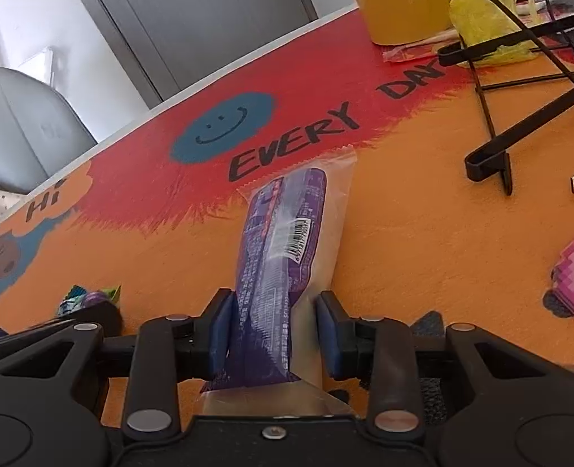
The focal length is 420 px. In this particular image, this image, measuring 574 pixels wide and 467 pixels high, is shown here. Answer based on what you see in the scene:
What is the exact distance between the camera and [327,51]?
349 mm

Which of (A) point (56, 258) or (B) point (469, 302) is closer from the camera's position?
(B) point (469, 302)

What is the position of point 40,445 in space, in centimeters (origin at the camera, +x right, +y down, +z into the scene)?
(-3.4, 3.1, 4.7)

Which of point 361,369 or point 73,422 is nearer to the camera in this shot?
point 73,422

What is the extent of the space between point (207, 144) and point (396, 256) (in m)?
0.19

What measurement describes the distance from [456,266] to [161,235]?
0.575 ft

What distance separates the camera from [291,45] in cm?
39.3

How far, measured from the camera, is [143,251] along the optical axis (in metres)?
0.25

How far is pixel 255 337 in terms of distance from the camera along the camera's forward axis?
0.390ft

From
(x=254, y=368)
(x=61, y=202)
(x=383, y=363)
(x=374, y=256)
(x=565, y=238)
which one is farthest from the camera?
(x=61, y=202)

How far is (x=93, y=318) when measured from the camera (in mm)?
165

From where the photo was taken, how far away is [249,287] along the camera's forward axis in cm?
13.2

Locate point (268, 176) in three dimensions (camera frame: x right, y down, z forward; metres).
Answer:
(-0.011, -0.034, 0.250)

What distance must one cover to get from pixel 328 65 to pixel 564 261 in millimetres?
252

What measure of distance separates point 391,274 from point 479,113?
4.50 inches

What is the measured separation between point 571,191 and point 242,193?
179 mm

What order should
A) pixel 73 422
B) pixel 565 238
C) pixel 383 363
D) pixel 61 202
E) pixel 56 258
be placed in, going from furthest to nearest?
pixel 61 202 → pixel 56 258 → pixel 565 238 → pixel 383 363 → pixel 73 422

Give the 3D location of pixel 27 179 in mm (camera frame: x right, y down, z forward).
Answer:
(-561, -108, 785)

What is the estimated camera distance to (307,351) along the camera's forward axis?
11.9 centimetres

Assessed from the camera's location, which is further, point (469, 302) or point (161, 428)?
point (469, 302)

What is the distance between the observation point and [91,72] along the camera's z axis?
1.54m

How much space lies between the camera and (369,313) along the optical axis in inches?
6.38

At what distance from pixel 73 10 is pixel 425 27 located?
63.86 inches
